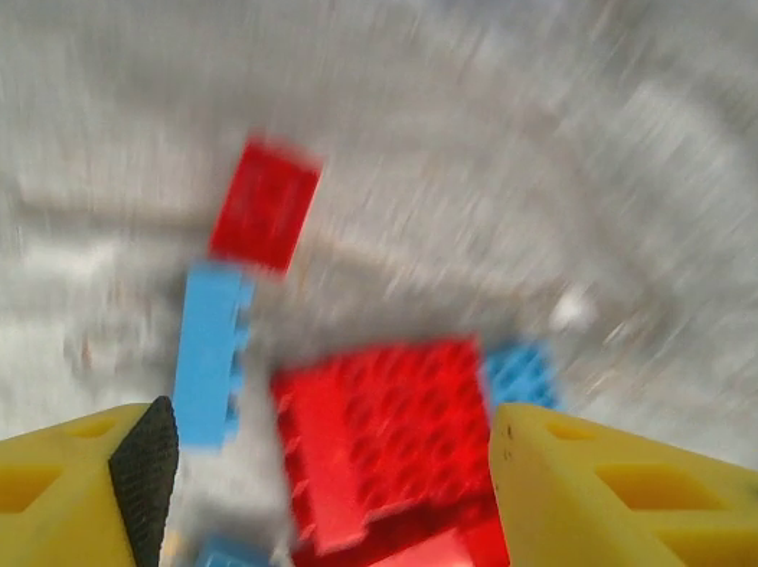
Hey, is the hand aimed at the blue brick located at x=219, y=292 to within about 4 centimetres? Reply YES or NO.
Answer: NO
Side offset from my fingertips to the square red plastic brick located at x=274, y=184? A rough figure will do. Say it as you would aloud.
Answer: Two centimetres to the left
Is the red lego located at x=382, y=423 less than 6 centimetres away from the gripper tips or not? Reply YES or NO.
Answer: NO
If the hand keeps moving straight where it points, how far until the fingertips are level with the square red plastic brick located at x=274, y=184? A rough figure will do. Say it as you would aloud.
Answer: Fourteen centimetres
